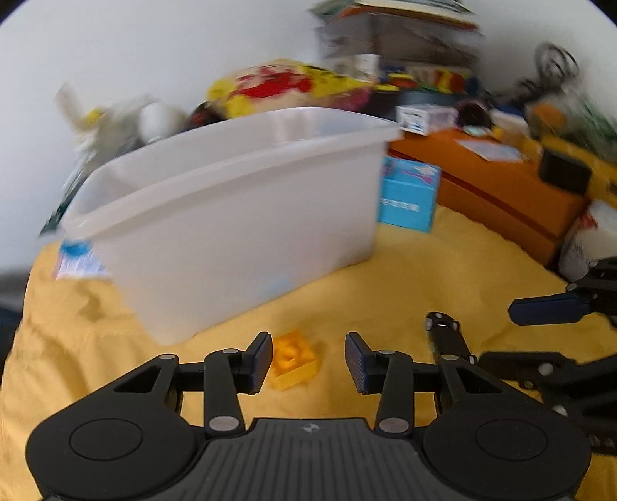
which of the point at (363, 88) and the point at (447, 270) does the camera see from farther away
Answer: Comparing how far the point at (363, 88) and the point at (447, 270) are from the camera, the farther is the point at (363, 88).
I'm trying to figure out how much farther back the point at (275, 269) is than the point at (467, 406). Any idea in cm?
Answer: From the camera, the point at (275, 269) is more distant than the point at (467, 406) by 18.2 cm.
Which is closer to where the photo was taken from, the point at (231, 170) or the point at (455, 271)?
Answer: Looking at the point at (231, 170) and the point at (455, 271), what sits nearer the lens is the point at (231, 170).
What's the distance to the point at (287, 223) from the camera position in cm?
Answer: The depth of the point at (287, 223) is 22.1 cm.
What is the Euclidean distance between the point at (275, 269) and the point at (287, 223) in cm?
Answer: In the real scene, the point at (275, 269) and the point at (287, 223) are separated by 4.4 cm, point to point.
